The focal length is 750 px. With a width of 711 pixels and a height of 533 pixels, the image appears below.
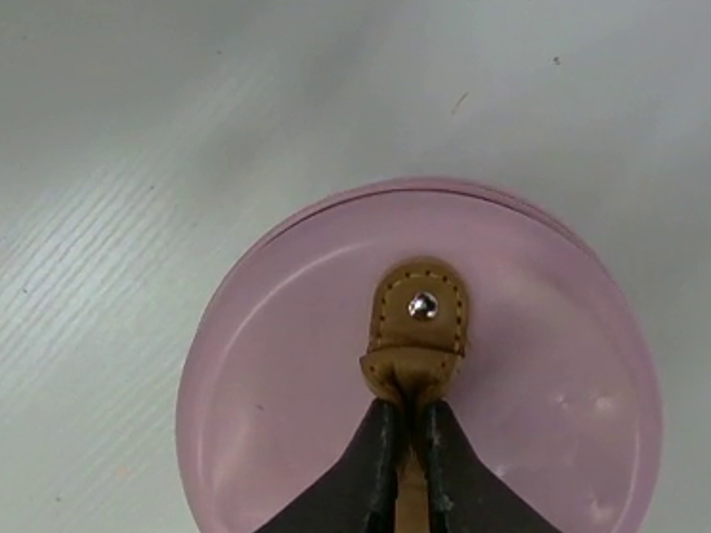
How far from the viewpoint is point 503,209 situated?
5.99 inches

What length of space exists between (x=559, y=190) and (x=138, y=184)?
0.180m

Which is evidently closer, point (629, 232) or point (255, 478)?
point (255, 478)

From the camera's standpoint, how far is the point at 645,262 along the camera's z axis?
0.328m

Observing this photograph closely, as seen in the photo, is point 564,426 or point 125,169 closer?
point 564,426

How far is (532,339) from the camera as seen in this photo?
14.5 cm

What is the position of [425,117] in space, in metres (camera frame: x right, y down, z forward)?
(0.030, -0.063, 0.323)

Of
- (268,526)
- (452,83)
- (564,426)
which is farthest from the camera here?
(452,83)

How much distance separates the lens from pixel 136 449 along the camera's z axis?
0.330 metres

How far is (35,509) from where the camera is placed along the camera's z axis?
33.1cm

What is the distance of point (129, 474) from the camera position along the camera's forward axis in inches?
13.01

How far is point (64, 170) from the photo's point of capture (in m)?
0.323

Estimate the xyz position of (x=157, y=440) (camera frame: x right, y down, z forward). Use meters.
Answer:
(-0.086, 0.076, 0.330)

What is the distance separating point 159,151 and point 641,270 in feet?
0.708

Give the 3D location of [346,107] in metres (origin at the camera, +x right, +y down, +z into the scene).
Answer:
(-0.003, -0.067, 0.323)

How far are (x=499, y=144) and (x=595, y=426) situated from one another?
0.649 feet

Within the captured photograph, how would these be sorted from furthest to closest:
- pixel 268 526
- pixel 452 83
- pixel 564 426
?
pixel 452 83
pixel 564 426
pixel 268 526

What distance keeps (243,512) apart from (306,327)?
42mm

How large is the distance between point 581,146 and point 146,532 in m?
0.257

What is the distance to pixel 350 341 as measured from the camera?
0.150 metres

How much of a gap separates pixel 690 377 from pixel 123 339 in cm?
25.5

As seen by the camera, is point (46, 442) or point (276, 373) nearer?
point (276, 373)

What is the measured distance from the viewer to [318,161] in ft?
1.062
